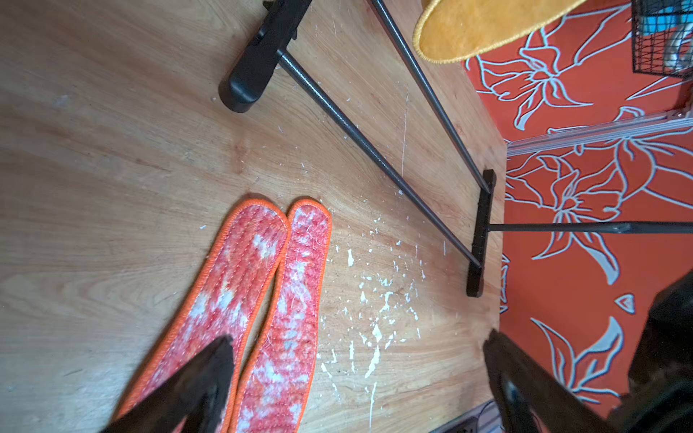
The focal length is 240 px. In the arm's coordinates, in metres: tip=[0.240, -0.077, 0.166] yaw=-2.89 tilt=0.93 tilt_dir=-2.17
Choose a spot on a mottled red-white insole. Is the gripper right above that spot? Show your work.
Mottled red-white insole: at (278, 375)
Going straight down, the gripper lands at: (224, 287)
Error right in the picture: about 0.050 m
Error up in the picture: about -0.083 m
Picture right, in the arm's axes = (cos(yaw), sin(yaw)) = (cos(-2.89), sin(-2.89)) = (-0.969, -0.249)
Picture up, in the arm's axes = (-sin(yaw), cos(yaw)) = (0.249, -0.969)
Move = error right * picture right + error up * picture up = 0.050 * (-0.969, -0.249) + (-0.083) * (0.249, -0.969) = (-0.069, 0.068) m
Goal = tip + move = (0.240, -0.077) + (-0.069, 0.068) = (0.171, -0.009) m
Distance to move = sqrt((-0.069)^2 + 0.068^2) = 0.097 m
Lined up (within 0.02 m)? 0.097 >= 0.02, so no
